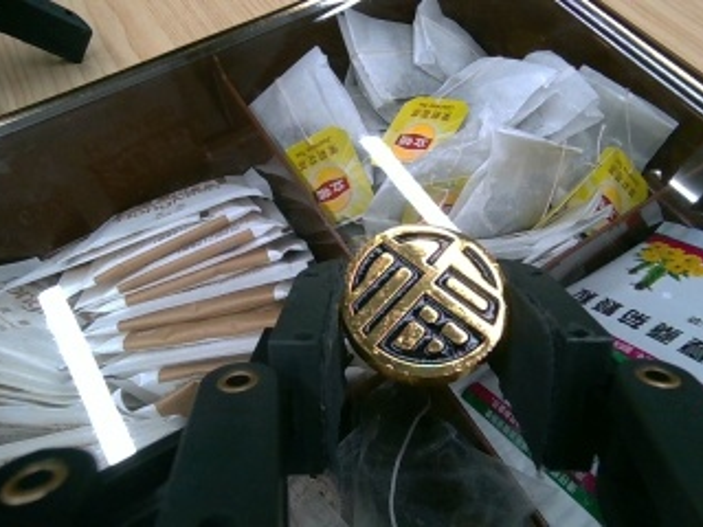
So how far is the spot at x=179, y=121 from the spot at x=453, y=319 in cm?
=> 13.7 cm.
Looking at this photo, what's the depth of the spot at x=578, y=214 in cm?
=> 13.5 cm.
Point to the round gold knob.
=> x=422, y=312
